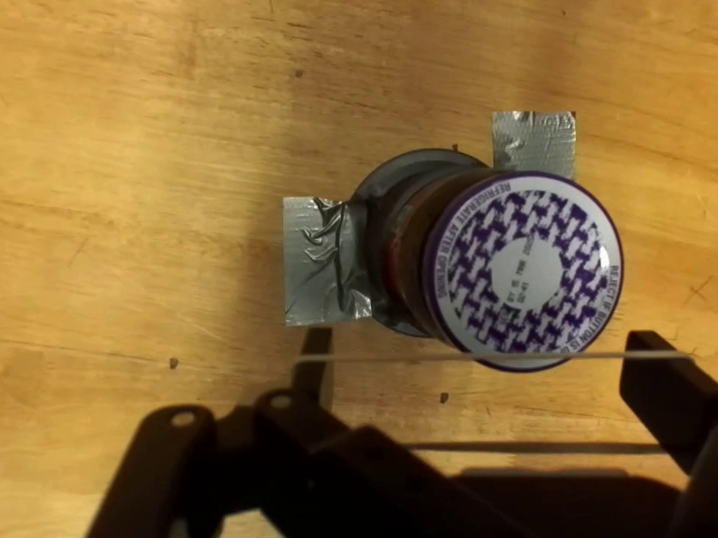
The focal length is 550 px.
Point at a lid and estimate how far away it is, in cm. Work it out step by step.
Position in the image: (521, 273)
Endpoints: (423, 262), (621, 262)
Size in the image = 621 - 423 = 198 px
Actual size ~ 6.5 cm
Depth = focal length * actual size / size in the image = 550 * 6.5 / 198 = 18.1 cm
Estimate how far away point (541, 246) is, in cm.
17.3
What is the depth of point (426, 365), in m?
0.321
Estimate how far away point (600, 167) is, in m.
0.315
